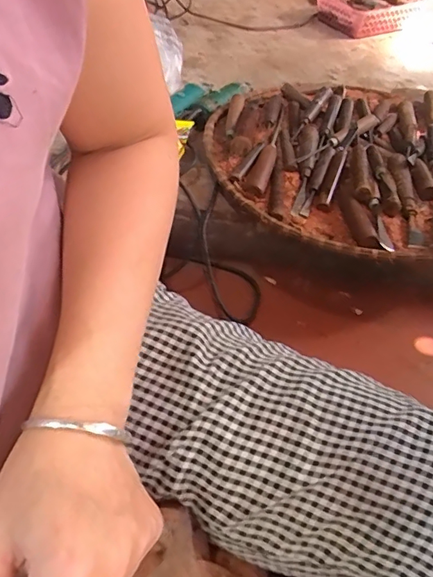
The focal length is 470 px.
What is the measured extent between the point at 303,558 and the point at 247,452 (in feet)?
0.262

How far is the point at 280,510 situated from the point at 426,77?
1.160 meters

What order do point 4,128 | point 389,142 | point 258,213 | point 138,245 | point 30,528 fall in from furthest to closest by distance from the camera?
1. point 389,142
2. point 258,213
3. point 138,245
4. point 30,528
5. point 4,128

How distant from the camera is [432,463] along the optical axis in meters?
0.327

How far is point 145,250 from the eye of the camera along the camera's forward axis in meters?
0.311

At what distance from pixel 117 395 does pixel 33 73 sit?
17.8cm

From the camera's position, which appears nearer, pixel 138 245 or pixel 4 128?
pixel 4 128

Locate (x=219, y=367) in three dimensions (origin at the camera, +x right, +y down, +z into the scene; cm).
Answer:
(0.3, 5.9, 37.2)

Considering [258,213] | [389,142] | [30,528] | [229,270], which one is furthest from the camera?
[389,142]

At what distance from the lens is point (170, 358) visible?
0.374 metres

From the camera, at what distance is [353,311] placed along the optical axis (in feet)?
2.224

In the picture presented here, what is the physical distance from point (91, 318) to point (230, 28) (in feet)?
3.875

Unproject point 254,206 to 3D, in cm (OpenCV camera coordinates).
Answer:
(5.3, -11.4, 64.0)

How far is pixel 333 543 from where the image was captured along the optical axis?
0.334m

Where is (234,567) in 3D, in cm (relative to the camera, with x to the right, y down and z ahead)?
(1.5, 19.7, 36.3)

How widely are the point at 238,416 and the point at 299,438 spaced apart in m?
0.046

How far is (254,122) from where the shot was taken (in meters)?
0.770

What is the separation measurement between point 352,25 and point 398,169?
2.586 ft

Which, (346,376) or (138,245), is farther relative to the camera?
(346,376)

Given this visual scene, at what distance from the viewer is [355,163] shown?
27.04 inches

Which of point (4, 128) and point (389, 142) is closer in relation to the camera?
point (4, 128)

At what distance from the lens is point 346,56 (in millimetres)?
1243

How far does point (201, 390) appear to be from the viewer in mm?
360
